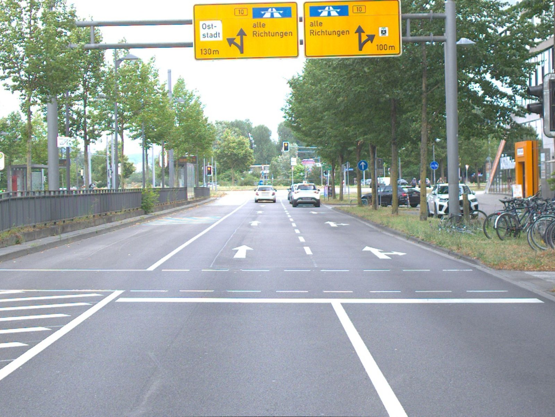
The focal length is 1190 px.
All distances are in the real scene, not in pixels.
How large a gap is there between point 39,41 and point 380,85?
52.3ft

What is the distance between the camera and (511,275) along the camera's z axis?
19.5 metres

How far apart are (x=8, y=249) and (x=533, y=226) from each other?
1246 cm

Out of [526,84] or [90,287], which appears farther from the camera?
[526,84]

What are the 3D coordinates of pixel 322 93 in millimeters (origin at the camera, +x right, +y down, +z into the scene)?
(1932, -4917, 51426)

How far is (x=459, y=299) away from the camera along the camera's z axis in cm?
1585

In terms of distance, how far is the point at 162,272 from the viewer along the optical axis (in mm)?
20306

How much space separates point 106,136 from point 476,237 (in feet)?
57.3

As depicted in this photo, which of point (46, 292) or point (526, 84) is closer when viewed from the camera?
point (46, 292)

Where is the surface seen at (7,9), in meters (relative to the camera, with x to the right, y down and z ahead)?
(-7.30, -5.32, 32.04)

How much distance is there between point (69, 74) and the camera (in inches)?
1266

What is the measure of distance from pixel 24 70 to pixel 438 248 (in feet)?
41.1

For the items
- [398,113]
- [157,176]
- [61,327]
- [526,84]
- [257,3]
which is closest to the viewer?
[61,327]

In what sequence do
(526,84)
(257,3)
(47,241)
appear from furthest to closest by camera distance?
(526,84) > (257,3) > (47,241)

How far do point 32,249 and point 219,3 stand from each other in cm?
1404

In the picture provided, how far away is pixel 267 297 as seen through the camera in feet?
51.9

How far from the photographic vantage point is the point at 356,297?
15.9 m

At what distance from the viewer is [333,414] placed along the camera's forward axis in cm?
800

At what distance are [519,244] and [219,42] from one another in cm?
1420

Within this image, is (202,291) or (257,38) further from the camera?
(257,38)

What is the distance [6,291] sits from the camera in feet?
54.2

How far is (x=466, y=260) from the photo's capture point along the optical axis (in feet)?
78.2

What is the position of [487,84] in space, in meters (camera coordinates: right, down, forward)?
(7.39, -4.33, 41.97)
